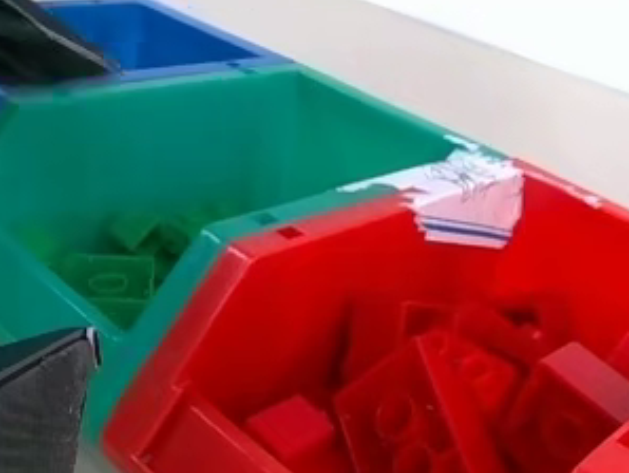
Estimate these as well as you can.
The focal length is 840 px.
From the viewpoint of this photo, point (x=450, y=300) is 29.1 centimetres away.
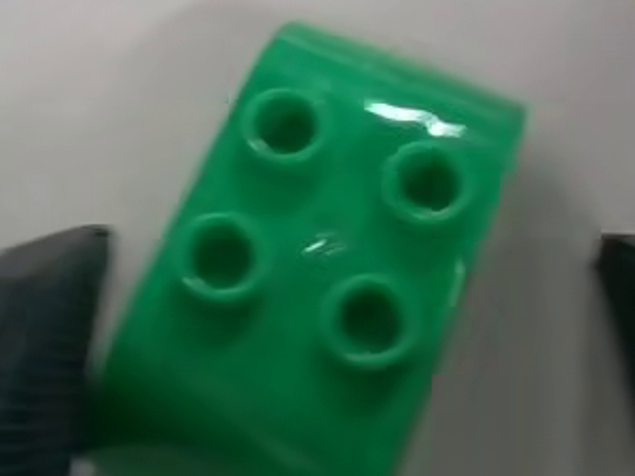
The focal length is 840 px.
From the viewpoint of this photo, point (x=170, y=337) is 8.3 centimetres away.
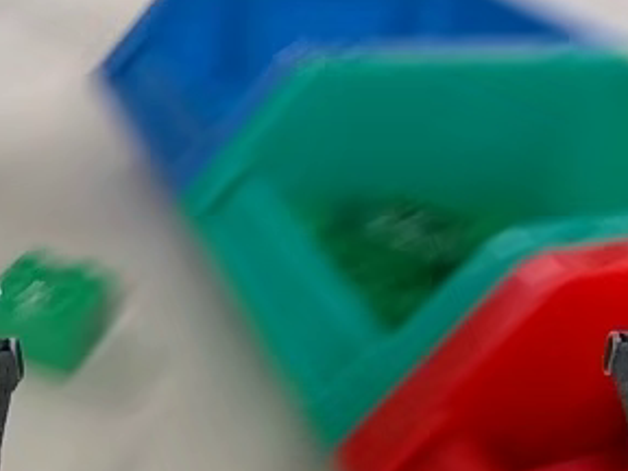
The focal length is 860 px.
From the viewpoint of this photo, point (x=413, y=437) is 18.1 centimetres away.
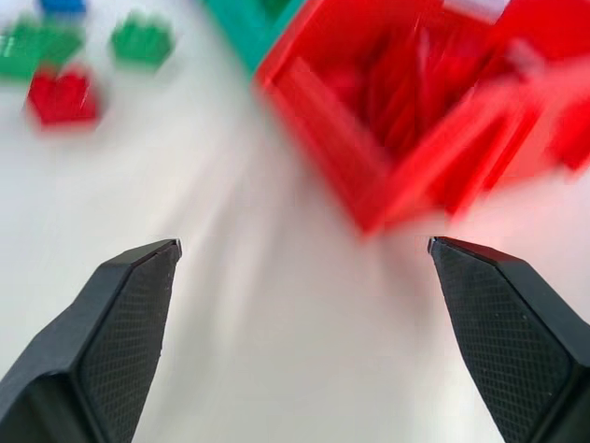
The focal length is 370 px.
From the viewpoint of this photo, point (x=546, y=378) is 6.1 centimetres away.
